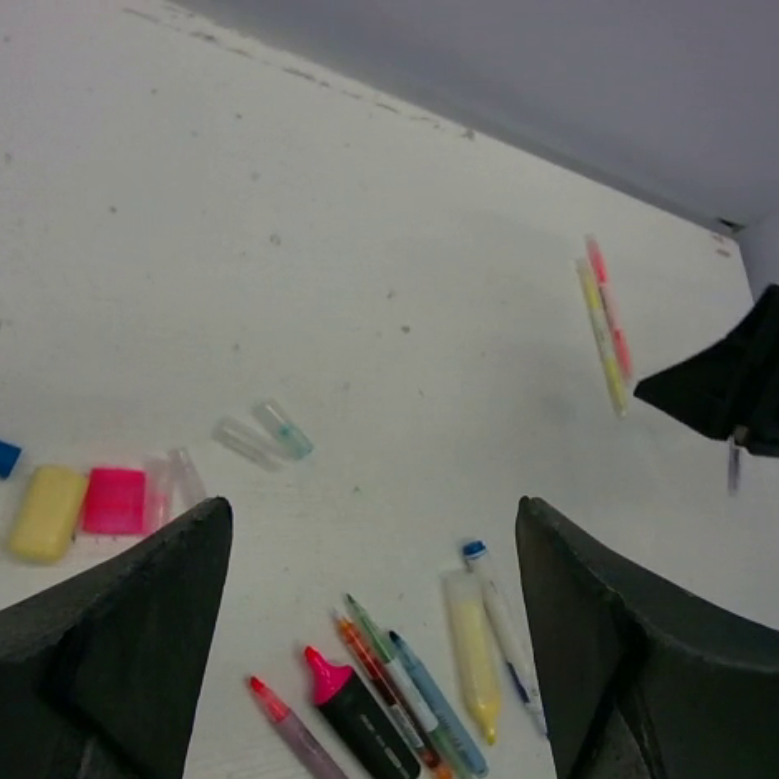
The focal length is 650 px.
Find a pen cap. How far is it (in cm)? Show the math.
Position in the image: (77, 508)
Opposite edges: (31, 560), (66, 467)
Size in the image = sqrt((66 - 31)**2 + (560 - 467)**2) = 99 px
True size ~ 4.3 cm
Distance from the camera = focal length * true size / size in the image = 650 * 4.3 / 99 = 28.2 cm
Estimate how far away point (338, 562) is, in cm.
37.9
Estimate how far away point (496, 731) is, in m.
0.406
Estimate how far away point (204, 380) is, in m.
0.363
